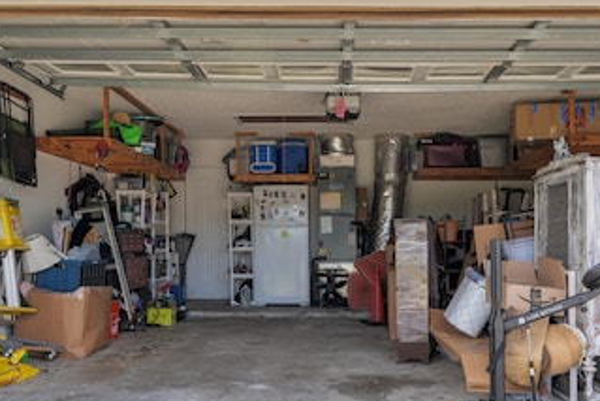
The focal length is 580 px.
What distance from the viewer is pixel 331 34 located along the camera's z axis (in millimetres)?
4292

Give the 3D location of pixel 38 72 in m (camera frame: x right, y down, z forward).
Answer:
(-2.48, -1.21, 5.88)

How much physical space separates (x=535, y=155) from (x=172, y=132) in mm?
5011

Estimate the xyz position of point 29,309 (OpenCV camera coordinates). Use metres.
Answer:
(-2.31, 0.95, 5.19)

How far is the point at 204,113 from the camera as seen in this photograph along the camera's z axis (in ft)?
25.4

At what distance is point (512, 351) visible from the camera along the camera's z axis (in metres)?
3.54

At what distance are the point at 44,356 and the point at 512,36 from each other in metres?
4.82

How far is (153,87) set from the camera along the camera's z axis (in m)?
5.92

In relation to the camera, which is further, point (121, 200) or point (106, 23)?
point (121, 200)

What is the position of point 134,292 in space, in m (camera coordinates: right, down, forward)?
(-2.02, 1.15, 7.32)

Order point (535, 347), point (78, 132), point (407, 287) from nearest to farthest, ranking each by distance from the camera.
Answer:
point (535, 347), point (407, 287), point (78, 132)

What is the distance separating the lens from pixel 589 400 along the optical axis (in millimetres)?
3467

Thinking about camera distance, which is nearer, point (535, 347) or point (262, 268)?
point (535, 347)

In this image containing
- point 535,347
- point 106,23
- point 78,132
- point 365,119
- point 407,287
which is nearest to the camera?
point 535,347

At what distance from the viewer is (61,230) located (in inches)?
256

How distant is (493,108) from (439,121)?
100cm

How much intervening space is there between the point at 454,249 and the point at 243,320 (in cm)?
301

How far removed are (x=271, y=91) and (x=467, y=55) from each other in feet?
7.76

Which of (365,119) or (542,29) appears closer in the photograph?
(542,29)

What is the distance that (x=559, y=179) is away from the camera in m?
4.01

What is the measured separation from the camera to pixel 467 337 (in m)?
4.78

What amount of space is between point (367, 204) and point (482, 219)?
1.97 m

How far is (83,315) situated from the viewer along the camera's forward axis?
18.1ft
